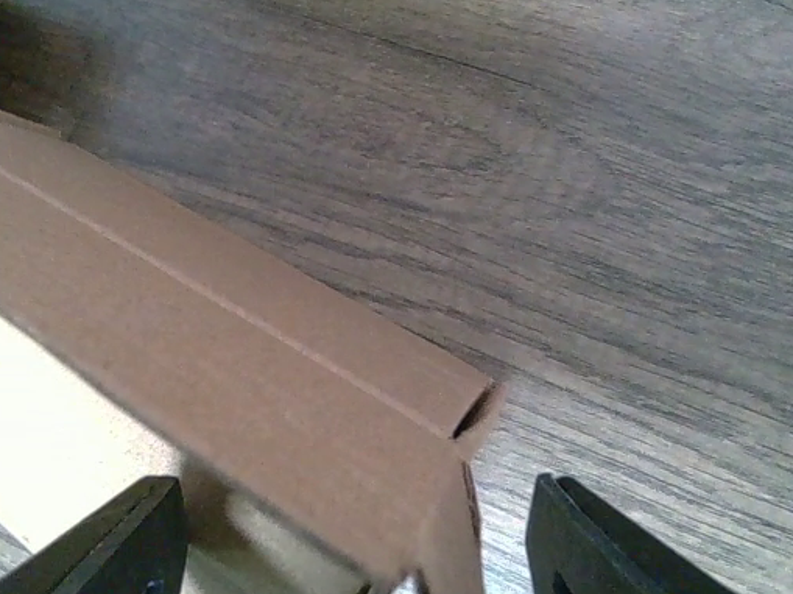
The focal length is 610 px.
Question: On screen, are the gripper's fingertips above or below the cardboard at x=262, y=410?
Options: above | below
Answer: below

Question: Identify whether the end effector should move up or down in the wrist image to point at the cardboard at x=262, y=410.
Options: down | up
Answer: up

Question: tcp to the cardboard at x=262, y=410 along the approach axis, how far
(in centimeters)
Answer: 0.8 cm.

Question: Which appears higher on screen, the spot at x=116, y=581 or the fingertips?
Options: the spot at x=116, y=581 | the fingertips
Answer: the fingertips

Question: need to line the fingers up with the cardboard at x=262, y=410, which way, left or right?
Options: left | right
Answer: left

